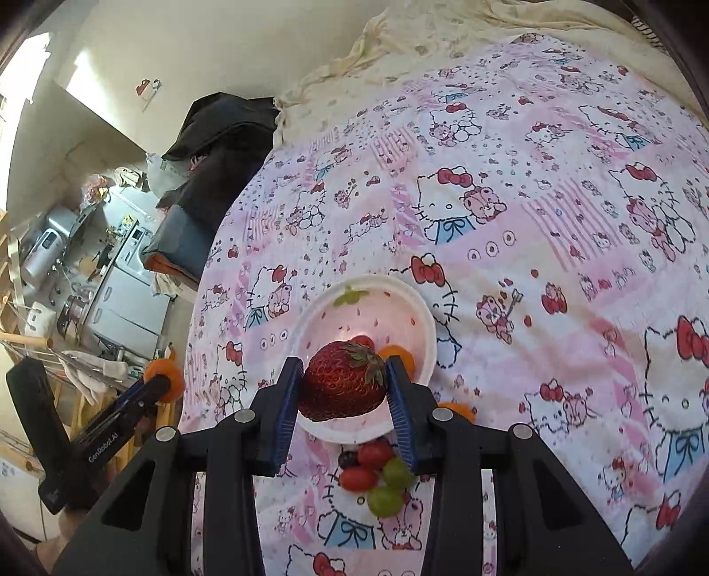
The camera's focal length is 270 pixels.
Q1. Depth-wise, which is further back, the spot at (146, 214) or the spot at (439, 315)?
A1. the spot at (146, 214)

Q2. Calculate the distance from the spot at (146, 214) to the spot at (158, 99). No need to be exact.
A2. about 1776 millimetres

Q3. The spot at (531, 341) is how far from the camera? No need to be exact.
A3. about 195 millimetres

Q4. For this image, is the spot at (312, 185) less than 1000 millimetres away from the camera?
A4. yes

